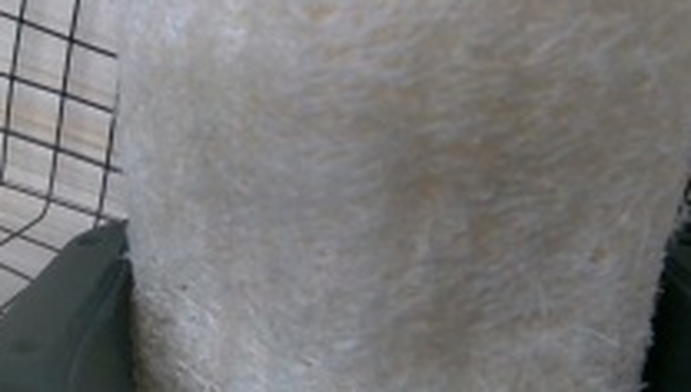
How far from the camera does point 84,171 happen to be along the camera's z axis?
0.166 meters

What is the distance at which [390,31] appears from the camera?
5.5cm

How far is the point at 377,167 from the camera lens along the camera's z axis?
0.193 feet

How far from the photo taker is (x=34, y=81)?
0.536ft

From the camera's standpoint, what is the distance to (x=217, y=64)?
6.0 centimetres

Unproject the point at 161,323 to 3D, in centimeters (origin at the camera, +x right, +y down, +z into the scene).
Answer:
(-2.0, 1.4, 7.5)

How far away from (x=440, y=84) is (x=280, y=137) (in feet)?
0.045

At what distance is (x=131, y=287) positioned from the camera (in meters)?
0.083

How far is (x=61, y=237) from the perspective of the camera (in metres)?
0.172

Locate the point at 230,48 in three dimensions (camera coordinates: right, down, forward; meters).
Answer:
(-0.009, -0.012, 0.059)

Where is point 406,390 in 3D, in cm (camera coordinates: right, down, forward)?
(0.5, 1.8, 6.5)

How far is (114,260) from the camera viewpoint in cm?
8.5

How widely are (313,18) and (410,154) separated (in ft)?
0.043

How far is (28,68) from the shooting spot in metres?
0.163
